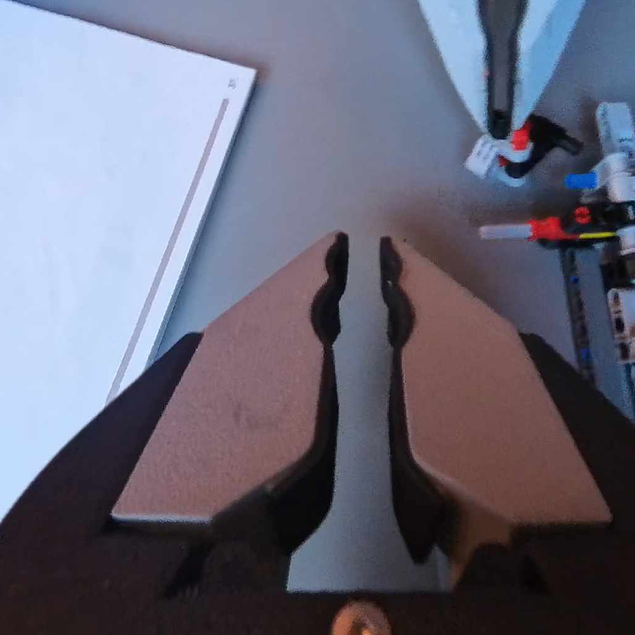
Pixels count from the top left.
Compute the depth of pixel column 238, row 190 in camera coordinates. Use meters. About 0.175 meters.
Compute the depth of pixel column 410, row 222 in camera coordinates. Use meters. About 0.170 meters.
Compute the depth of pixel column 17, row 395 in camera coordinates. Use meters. About 0.164 meters.
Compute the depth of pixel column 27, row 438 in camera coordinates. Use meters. About 0.162 meters.
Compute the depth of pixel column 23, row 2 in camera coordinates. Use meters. About 0.187 meters.
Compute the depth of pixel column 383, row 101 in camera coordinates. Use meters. About 0.177 meters.
